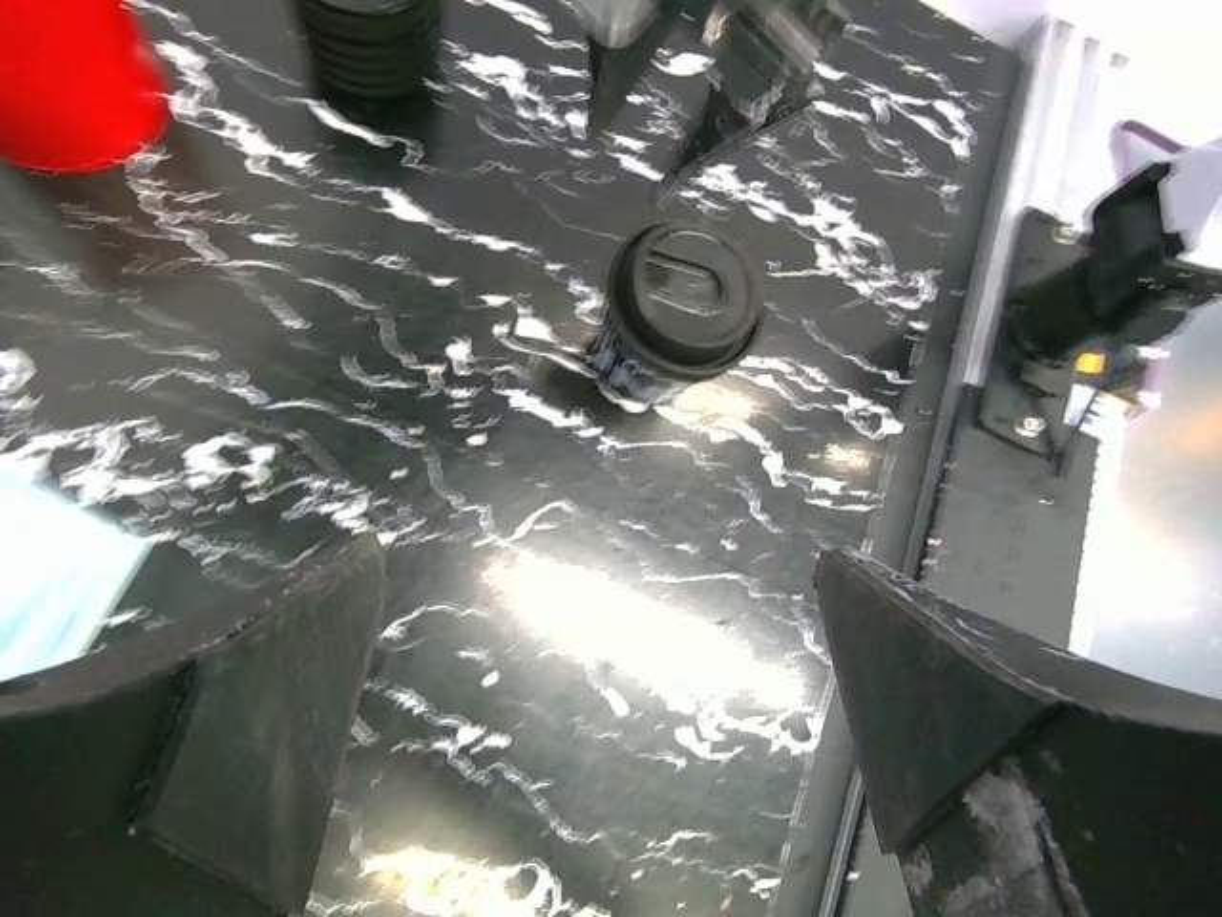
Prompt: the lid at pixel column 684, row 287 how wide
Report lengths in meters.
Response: approximately 0.071 meters

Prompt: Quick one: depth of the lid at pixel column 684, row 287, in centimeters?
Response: approximately 37.8 centimeters

